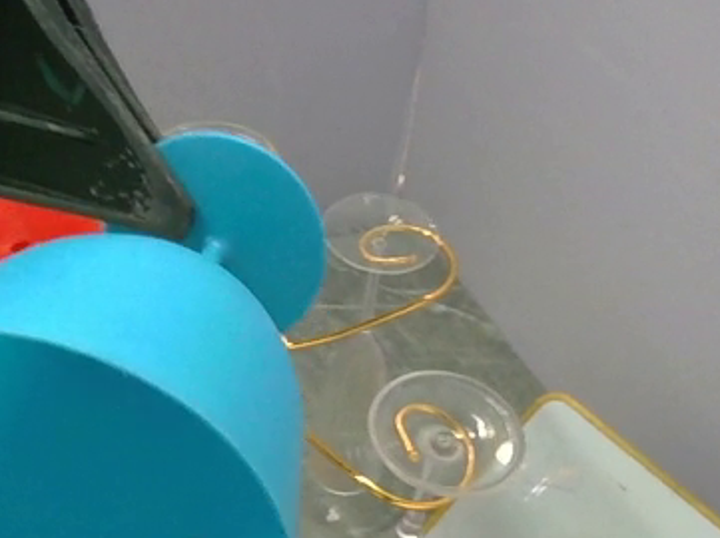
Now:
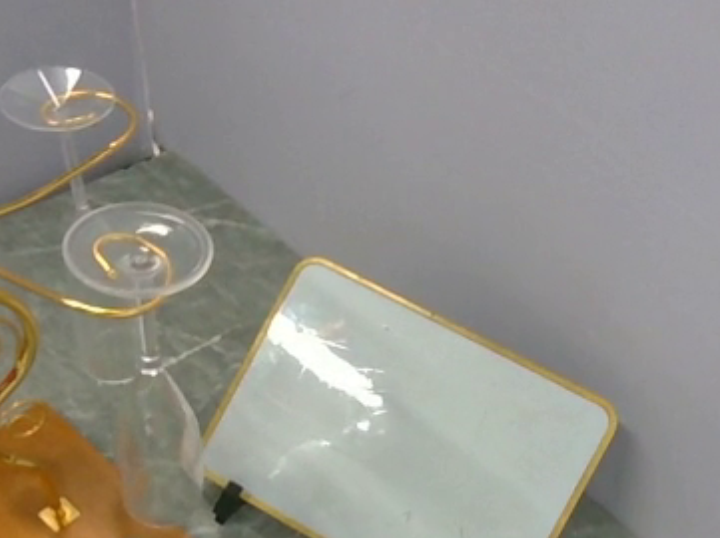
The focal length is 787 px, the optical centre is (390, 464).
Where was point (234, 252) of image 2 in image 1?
[457, 344]
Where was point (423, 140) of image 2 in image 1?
[709, 296]
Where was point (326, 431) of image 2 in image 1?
out of view
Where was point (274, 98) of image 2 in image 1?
[543, 207]
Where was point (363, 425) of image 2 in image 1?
out of view
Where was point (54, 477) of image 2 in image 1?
out of view
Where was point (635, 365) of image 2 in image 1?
out of view
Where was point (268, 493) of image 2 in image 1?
out of view
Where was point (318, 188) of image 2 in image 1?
[565, 305]
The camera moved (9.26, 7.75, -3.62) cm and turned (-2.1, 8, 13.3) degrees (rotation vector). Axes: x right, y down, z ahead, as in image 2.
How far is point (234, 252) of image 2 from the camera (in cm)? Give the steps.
Match in image 1: (457, 344)
Lens distortion: small
Without the rotation = (457, 344) rotated by (2.1, -8, -13.3) degrees = (315, 315)
Parallax in x = 315 - 234 = 81 px
Pixels from centre = 315 - 390 = -75 px
Depth = (focal length * move right - pixels from centre * move ahead) / parallax = (787 * 9.26 - (-75) * (-3.62)) / 81 = (7287.62 - 271.5) / 81 = 7016.12 / 81 = 86.6 cm
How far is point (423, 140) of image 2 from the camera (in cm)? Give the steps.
Match in image 1: (709, 296)
Lens distortion: small
Without the rotation = (709, 296) rotated by (2.1, -8, -13.3) degrees = (542, 219)
Parallax in x = 542 - 423 = 119 px
Pixels from centre = 542 - 390 = 152 px
Depth = (focal length * move right - pixels from centre * move ahead) / parallax = (787 * 9.26 - 152 * (-3.62)) / 119 = (7287.62 - (-550.24)) / 119 = 7837.86 / 119 = 65.9 cm
